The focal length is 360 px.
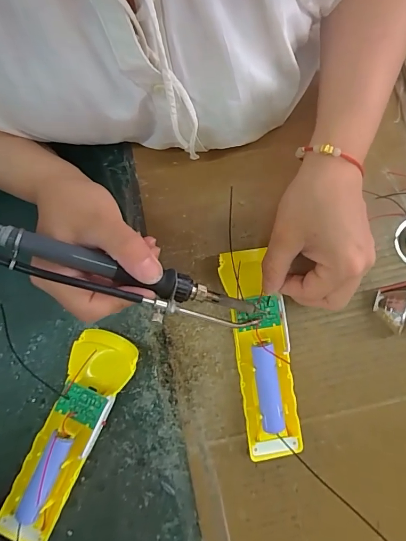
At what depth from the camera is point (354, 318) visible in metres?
0.315

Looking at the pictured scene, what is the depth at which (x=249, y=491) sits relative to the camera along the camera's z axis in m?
0.311

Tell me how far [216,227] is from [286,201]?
88mm

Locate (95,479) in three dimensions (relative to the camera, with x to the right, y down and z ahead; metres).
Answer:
(-0.083, 0.162, 0.323)

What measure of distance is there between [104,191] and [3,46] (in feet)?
0.334

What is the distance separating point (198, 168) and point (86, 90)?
0.127 meters

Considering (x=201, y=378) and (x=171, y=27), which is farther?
(x=201, y=378)

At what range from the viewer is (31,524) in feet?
0.973

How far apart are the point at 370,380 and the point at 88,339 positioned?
0.771 feet

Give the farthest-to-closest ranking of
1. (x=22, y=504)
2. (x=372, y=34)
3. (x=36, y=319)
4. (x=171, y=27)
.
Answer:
(x=36, y=319), (x=22, y=504), (x=372, y=34), (x=171, y=27)

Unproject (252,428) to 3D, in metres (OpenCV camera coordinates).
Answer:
(0.041, 0.122, 0.305)

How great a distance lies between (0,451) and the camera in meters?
0.321

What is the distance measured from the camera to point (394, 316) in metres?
0.285

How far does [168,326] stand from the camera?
1.061ft

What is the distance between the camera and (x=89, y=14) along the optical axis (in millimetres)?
185

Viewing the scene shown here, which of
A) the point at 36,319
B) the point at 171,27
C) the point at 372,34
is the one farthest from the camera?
the point at 36,319

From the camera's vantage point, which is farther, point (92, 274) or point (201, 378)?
point (201, 378)

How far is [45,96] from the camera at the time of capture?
0.224m

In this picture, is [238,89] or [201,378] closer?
[238,89]

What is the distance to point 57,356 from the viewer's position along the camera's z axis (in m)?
0.331

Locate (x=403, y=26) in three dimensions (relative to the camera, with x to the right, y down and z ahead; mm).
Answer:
(142, -173, 225)

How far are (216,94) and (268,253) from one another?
11.8 cm

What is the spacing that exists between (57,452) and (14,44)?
272 millimetres
